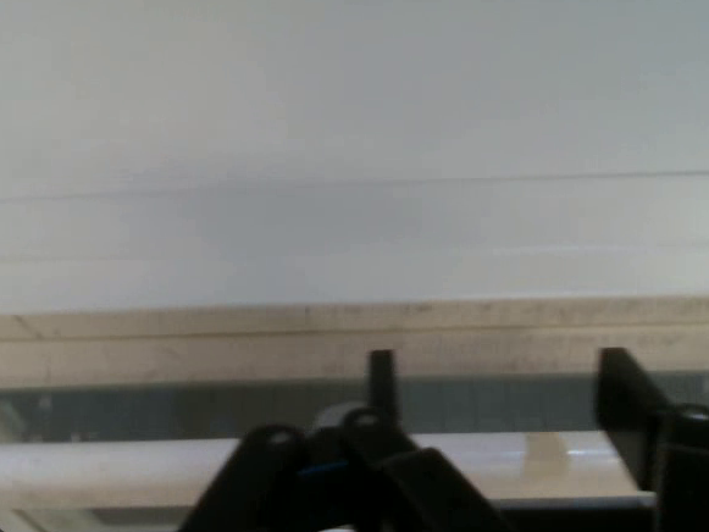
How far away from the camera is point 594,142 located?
11.96 inches

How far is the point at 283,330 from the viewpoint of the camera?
10.58 inches

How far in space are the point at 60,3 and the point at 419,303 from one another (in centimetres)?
25.5

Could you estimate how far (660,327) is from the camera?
0.27 m

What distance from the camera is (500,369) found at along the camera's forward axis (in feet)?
0.94

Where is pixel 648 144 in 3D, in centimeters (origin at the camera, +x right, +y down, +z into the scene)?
(12.0, -5.0, 30.1)

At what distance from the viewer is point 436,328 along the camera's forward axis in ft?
0.88

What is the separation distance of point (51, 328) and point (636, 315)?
0.21 metres

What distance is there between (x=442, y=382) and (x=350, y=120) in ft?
0.39

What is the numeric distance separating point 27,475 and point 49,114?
16.1 cm

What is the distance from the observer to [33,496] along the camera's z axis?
0.24 m

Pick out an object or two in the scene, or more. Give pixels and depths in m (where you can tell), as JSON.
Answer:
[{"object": "handle", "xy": [121, 470], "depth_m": 0.241}, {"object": "door glass", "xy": [158, 408]}]

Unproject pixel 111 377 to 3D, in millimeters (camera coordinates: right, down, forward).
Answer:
(-94, 43, 290)

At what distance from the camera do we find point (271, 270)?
268 mm

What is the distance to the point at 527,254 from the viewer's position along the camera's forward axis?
0.27 meters
